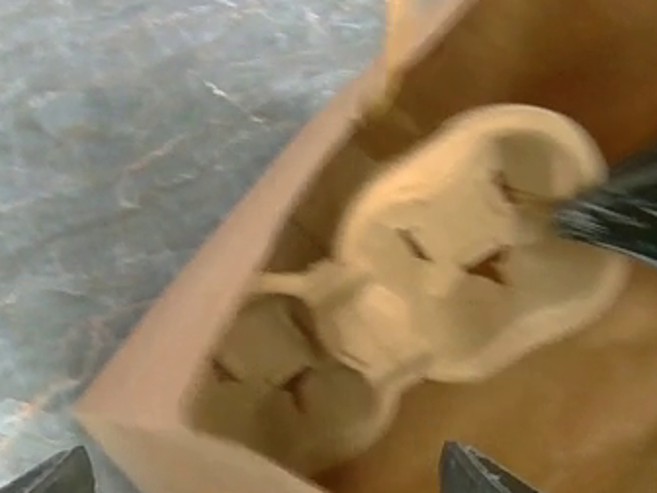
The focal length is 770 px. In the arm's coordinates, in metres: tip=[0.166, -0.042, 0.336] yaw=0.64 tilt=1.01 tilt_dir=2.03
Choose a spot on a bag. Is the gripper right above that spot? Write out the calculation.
Bag: pixel (636, 396)
Spot straight below the gripper: (117, 453)
Error right in the picture ≈ 0.183 m
Error up in the picture ≈ 0.022 m
Picture right, in the arm's axes = (cos(yaw), sin(yaw)) = (cos(0.64), sin(0.64)) = (0.802, 0.597)
Picture up, in the arm's axes = (-sin(yaw), cos(yaw)) = (-0.597, 0.802)
Move = error right × picture right + error up × picture up = 0.183 × (0.802, 0.597) + 0.022 × (-0.597, 0.802) = (0.134, 0.127) m
Goal = tip + move = (0.166, -0.042) + (0.134, 0.127) = (0.300, 0.085) m
Distance to move = √(0.134² + 0.127²) = 0.185 m
Lined up (within 0.02 m)? 0.185 ≥ 0.02, so no
